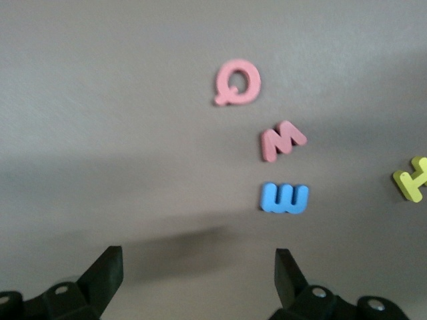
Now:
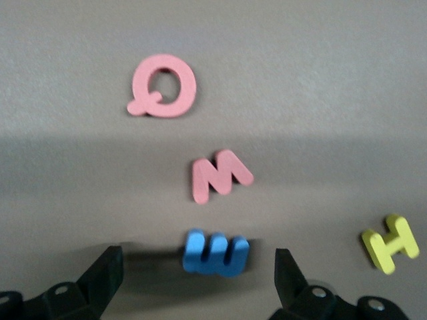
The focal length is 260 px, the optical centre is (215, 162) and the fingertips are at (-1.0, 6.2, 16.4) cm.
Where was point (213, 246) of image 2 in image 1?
[282, 192]
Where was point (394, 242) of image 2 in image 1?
[419, 177]
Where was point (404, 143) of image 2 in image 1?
[420, 99]
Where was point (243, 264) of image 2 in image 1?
[306, 203]
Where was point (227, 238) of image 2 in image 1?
[292, 185]
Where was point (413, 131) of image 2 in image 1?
out of view
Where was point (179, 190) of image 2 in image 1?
[254, 154]
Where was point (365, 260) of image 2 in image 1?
[397, 194]
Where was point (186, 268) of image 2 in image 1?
[265, 209]
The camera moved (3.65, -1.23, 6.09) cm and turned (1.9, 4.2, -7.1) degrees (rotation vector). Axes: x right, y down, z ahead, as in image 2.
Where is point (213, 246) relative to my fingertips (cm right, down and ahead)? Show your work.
Match in image 1: (282, 192)
Lens distortion: small
With the camera's turn undone = (282, 192) rotated by (-1.9, -4.2, 7.1) degrees = (258, 207)
Disparity in x = 258 − 213 = 45 px
Pixels from centre = 258 − 215 = 43 px
Depth = (focal length × move right − pixels from centre × move ahead) ÷ disparity = (260 × 3.65 − 43 × 6.09) ÷ 45 = (949 − 261.87) ÷ 45 = 687.13 ÷ 45 = 15.3 cm
Right of the camera = (x − centre x) × depth ÷ focal length = (213 − 215) × 15.3 ÷ 260 = -0.1 cm
Down from the camera = (y − centre y) × depth ÷ focal length = (246 − 162) × 15.3 ÷ 260 = 4.9 cm
From the fingertips = (right, down, depth) − fingertips = (-0.1, 4.9, 15.3) − (-1.0, 6.2, 16.4) = (0.9, -1.3, -1.1) cm
Between the fingers? maybe
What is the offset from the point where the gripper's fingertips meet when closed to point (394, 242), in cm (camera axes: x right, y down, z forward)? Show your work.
Match in image 1: (419, 177)
Lens distortion: small
With the camera's turn undone = (419, 177) rotated by (-1.9, -4.2, 7.1) degrees = (387, 207)
Disparity in y = 207 − 242 = -35 px
Pixels from centre = 207 − 162 = 45 px
Depth = (focal length × move down − pixels from centre × move ahead) ÷ disparity = (260 × (-1.23) − 45 × 6.09) ÷ (-35) = (-319.8 − 274.05) ÷ (-35) = -593.85 ÷ (-35) = 17.0 cm
Right of the camera ≈ 11.9 cm
Down from the camera ≈ 5.3 cm
From the fingertips = (right, down, depth) − fingertips = (11.9, 5.3, 17.0) − (-1.0, 6.2, 16.4) = (12.9, -0.9, 0.6) cm
Between the fingers? no
